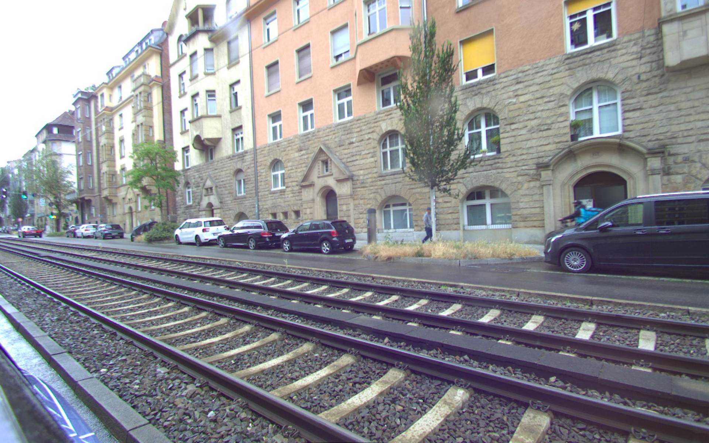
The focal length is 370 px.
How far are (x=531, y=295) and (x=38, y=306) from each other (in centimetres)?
1498

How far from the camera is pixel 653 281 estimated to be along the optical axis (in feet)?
27.5

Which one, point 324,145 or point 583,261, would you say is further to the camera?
point 324,145

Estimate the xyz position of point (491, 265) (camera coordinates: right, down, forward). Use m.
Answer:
(4.31, 1.32, 11.13)

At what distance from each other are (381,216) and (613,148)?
410 inches

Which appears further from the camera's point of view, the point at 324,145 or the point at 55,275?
the point at 324,145

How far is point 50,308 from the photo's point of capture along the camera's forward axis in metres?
6.95

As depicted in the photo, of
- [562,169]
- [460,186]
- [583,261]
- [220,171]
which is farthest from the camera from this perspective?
[220,171]

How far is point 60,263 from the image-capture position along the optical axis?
50.4 feet

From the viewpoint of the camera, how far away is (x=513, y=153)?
14.8 meters

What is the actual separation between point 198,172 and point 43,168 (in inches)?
1243

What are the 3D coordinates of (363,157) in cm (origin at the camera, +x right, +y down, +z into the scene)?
(77, -329, 1982)

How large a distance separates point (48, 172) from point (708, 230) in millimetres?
62759

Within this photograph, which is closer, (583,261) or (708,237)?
(708,237)

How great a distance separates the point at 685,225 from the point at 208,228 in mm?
21105

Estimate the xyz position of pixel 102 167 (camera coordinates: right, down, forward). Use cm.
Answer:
(-3091, -640, 4609)

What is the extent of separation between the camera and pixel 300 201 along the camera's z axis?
2324cm

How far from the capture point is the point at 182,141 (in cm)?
3361

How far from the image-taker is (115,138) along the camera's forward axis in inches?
1779

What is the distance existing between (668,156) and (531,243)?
499 cm

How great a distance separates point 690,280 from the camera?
7.94 m

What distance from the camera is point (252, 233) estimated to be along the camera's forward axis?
18.6 m

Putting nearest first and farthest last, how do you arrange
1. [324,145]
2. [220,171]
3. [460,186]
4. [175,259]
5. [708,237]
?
[708,237] < [175,259] < [460,186] < [324,145] < [220,171]
